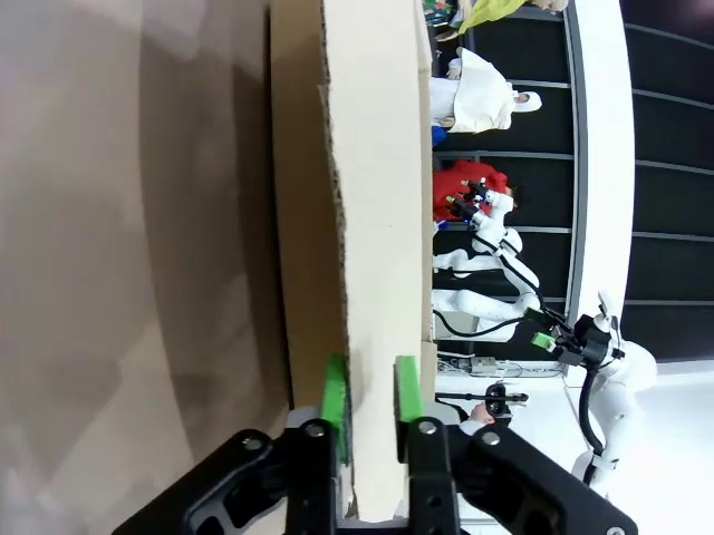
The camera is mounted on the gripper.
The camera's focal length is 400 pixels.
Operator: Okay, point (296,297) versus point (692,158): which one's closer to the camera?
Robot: point (296,297)
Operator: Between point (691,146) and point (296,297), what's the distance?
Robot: 5.37 m
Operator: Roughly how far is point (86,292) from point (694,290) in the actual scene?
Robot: 5.80 m
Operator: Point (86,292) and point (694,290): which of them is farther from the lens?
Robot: point (694,290)
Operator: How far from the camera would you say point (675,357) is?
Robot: 4.18 m
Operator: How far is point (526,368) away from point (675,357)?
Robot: 2.21 m
